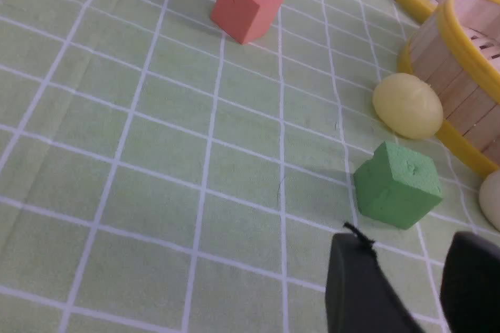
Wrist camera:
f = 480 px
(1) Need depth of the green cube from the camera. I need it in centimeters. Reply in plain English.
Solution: About 27.1 centimeters.
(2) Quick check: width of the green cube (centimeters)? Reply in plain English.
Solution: The green cube: about 5.2 centimeters.
